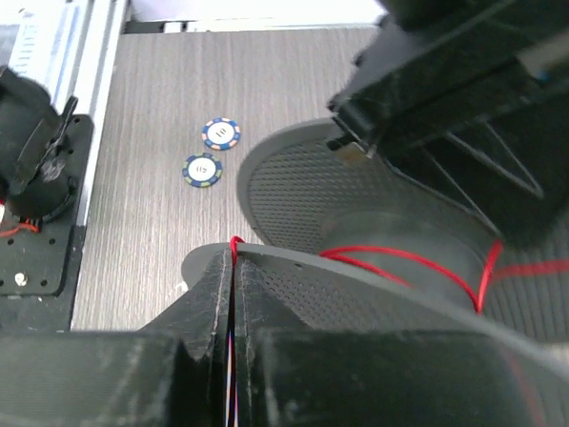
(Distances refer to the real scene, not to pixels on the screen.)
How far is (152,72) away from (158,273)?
9.65 inches

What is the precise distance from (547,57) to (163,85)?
44.3 centimetres

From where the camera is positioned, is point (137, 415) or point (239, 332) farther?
point (239, 332)

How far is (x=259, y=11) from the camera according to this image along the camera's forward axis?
533 millimetres

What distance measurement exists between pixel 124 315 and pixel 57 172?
5.55 inches

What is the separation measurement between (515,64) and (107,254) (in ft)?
1.193

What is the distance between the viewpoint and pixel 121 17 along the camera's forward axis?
0.508m

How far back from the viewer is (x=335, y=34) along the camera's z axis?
19.96 inches

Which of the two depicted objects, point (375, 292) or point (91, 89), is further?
point (91, 89)

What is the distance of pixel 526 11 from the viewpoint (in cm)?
7.3

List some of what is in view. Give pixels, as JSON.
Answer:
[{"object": "hub", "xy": [407, 263]}]

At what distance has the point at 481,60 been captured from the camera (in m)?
0.082

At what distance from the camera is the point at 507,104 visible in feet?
0.312

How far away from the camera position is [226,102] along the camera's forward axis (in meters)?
0.456

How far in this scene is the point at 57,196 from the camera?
14.19 inches

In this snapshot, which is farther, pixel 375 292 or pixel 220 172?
pixel 220 172

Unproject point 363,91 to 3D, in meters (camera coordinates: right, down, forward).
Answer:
(0.018, -0.029, 0.100)

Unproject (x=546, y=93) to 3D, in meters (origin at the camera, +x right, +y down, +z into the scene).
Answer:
(0.052, -0.024, 0.088)
